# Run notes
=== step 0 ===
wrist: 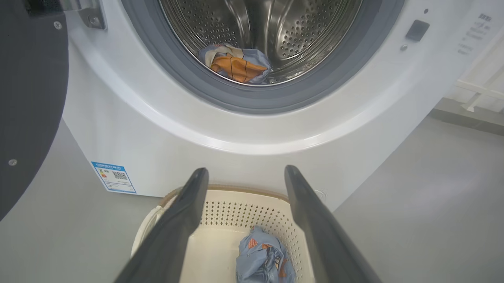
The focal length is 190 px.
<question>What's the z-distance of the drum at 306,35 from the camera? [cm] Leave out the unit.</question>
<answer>50.7</answer>
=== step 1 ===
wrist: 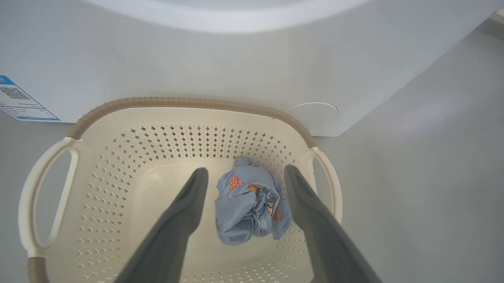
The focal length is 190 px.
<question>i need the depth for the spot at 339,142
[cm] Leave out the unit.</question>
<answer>40.2</answer>
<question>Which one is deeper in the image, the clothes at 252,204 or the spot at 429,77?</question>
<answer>spot at 429,77</answer>
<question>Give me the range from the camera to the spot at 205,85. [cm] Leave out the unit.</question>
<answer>22.1</answer>
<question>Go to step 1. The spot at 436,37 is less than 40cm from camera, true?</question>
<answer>yes</answer>
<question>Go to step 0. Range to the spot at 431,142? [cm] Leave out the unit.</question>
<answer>86.0</answer>
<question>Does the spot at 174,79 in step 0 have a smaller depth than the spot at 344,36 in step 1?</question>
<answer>no</answer>
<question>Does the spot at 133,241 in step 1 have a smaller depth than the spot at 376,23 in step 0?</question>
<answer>no</answer>
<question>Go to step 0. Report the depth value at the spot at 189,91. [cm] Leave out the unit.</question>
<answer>26.3</answer>
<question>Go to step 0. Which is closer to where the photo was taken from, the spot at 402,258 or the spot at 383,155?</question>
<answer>spot at 383,155</answer>
